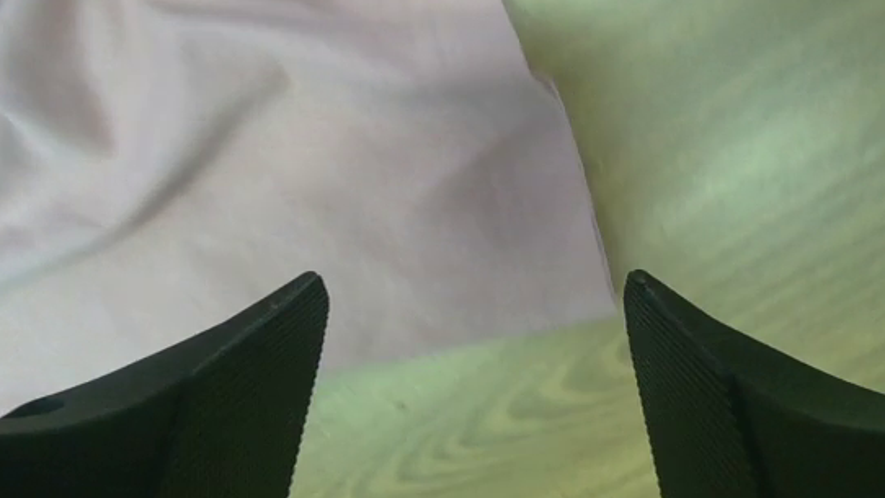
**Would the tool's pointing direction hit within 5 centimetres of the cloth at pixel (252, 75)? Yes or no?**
No.

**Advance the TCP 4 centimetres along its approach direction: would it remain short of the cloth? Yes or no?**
Yes.

